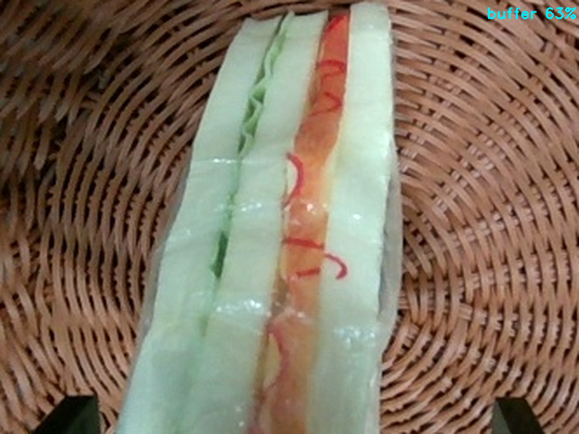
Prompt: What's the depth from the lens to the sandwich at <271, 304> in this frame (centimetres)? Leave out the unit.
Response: 14.4

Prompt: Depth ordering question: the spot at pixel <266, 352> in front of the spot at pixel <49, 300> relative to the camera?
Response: Yes

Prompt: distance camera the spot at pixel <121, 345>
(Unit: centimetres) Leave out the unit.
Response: 24.6

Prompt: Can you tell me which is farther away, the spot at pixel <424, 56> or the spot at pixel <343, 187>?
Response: spot at pixel <424, 56>

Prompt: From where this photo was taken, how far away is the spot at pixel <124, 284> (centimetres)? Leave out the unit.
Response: 24.1

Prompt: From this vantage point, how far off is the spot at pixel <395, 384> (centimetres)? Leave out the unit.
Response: 23.4

